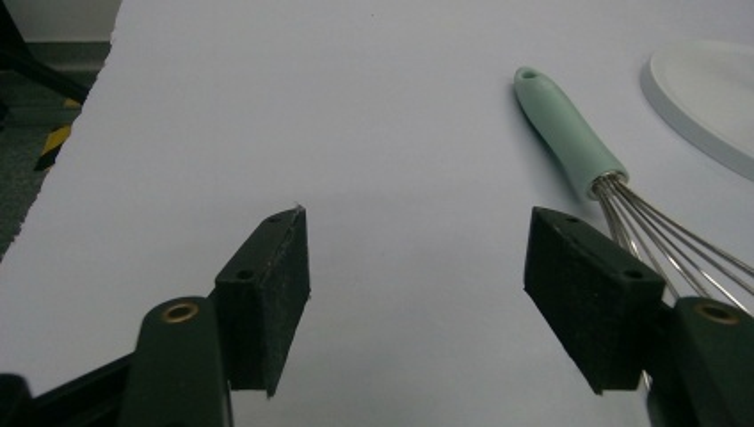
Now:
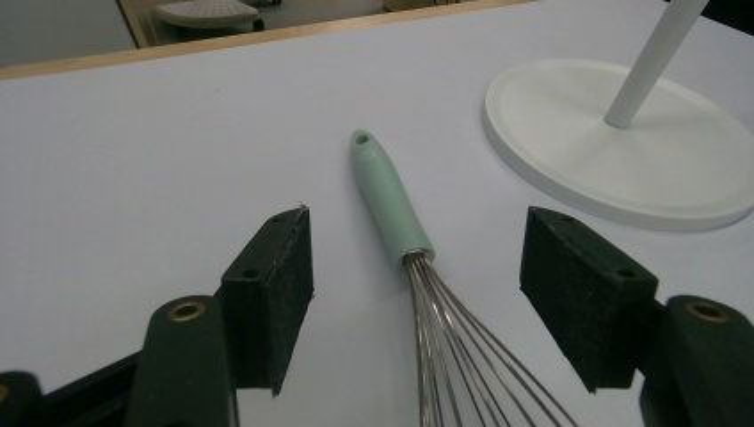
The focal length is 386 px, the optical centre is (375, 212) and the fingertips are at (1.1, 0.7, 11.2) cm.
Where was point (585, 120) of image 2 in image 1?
out of view
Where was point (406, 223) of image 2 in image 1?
[592, 148]
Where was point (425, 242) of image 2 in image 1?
[618, 165]
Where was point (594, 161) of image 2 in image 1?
out of view
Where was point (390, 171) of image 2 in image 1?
[566, 103]
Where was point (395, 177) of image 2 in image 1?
[572, 109]
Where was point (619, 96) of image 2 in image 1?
out of view
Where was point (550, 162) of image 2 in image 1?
[727, 131]
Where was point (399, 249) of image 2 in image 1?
[588, 172]
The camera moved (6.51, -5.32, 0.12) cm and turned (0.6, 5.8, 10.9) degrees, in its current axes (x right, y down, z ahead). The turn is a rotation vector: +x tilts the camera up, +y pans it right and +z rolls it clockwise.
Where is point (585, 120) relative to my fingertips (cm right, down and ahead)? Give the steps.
Match in image 1: out of view, so can't triangulate
Estimated depth ≈ 30.2 cm
Right of the camera ≈ 16.6 cm
Down from the camera ≈ -7.3 cm
Offset = (right, down, depth) - fingertips = (16.6, -7.3, 30.2) - (1.1, 0.7, 11.2) = (15.5, -8.0, 19.0) cm
Between the fingers? no
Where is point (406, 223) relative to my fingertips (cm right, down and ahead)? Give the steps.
Match in image 1: (592, 148)
Lens distortion: small
Without the rotation = (592, 148) rotated by (-0.6, -5.8, -10.9) degrees = (528, 121)
Shift in x = 528 - 406 = 122 px
Pixels from centre = 528 - 375 = 153 px
Depth = (focal length * move right - pixels from centre * move ahead) / shift = (386 * 6.51 - 153 * 0.12) / 122 = (2512.86 - 18.36) / 122 = 2494.5 / 122 = 20.4 cm
Right of the camera = (x - centre x) * depth / focal length = (406 - 375) * 20.4 / 386 = 1.6 cm
Down from the camera = (y - centre y) * depth / focal length = (223 - 212) * 20.4 / 386 = 0.6 cm
Offset = (right, down, depth) - fingertips = (1.6, 0.6, 20.4) - (1.1, 0.7, 11.2) = (0.5, -0.1, 9.2) cm
Between the fingers? no
